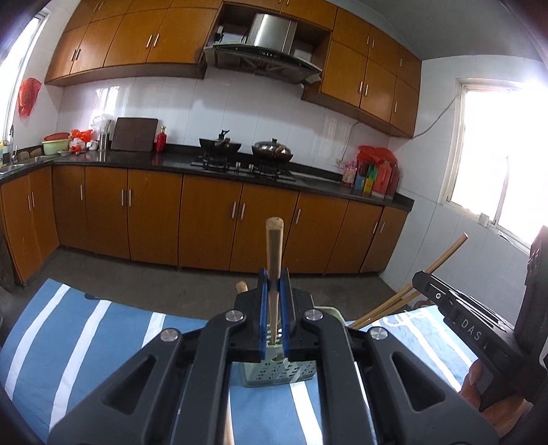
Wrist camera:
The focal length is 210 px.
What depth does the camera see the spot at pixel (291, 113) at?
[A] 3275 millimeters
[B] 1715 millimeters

[B]

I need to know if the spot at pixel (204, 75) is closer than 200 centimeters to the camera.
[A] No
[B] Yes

[B]

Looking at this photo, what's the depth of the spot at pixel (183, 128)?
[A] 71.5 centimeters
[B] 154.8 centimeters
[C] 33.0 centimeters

[B]

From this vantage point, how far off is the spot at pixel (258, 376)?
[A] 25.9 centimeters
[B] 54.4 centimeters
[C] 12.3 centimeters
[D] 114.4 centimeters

[A]

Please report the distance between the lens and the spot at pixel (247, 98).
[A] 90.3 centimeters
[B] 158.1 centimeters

[B]

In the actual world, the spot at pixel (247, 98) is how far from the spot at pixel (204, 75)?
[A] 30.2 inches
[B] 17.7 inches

[B]

